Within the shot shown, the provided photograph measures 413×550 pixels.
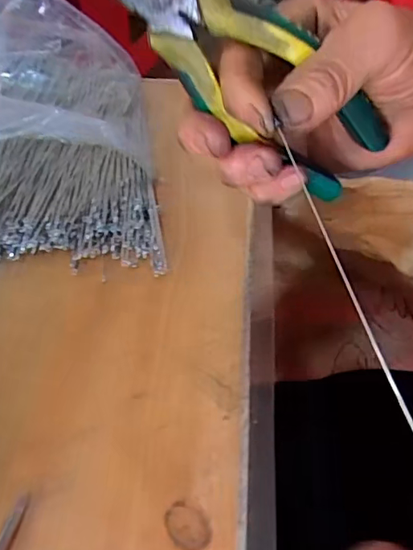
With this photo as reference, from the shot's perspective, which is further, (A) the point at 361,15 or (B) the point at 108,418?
(B) the point at 108,418

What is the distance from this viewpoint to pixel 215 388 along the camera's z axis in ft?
0.87

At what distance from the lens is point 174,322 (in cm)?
28.8

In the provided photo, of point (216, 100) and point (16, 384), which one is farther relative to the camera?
point (16, 384)

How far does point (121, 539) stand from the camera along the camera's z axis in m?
0.22

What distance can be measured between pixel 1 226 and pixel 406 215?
0.30m

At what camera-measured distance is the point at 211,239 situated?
0.33m

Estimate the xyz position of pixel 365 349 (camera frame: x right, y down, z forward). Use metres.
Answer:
(0.175, 0.082, 0.588)

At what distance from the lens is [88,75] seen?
0.40m

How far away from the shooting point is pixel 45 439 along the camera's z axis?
244 mm

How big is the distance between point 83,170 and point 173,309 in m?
0.12

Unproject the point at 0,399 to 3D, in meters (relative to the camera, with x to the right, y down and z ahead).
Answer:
(-0.103, 0.062, 0.257)

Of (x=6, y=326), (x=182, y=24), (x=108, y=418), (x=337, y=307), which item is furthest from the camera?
(x=337, y=307)

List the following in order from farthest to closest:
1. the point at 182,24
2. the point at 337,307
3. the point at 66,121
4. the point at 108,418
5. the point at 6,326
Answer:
the point at 337,307, the point at 66,121, the point at 6,326, the point at 108,418, the point at 182,24

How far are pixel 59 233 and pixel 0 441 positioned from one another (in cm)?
12.5

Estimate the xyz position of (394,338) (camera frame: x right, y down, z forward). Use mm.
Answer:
(197, 66, 564)

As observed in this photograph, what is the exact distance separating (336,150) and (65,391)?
180 mm

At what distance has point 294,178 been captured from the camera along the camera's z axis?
0.763ft

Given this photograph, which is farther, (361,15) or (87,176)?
(87,176)

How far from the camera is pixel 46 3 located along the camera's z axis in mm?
373

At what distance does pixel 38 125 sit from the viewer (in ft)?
1.07

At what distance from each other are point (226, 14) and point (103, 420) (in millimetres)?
186

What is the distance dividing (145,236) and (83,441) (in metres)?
0.13
